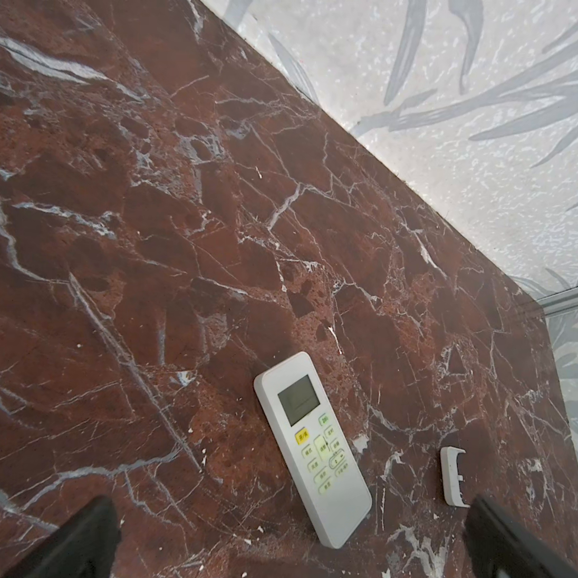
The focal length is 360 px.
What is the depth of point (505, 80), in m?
0.44
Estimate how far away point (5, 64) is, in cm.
23.0
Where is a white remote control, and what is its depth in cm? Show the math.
Position in the image: (330, 484)
Endpoints: (278, 365), (352, 532)
Span in pixels = √((352 − 278)² + (532 − 365)²) = 183 px
Real span ≈ 13.1 cm
Distance from the camera = focal length × real span ÷ span in pixels = 360 × 13.1 ÷ 183 = 25.8 cm
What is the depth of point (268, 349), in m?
0.29
